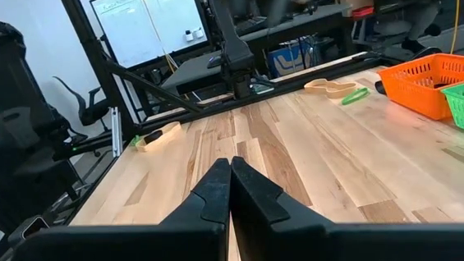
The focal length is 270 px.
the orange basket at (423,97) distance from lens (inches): 15.9
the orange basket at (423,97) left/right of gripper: right
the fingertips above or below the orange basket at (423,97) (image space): below
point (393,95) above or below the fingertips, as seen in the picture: above
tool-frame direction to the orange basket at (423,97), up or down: down
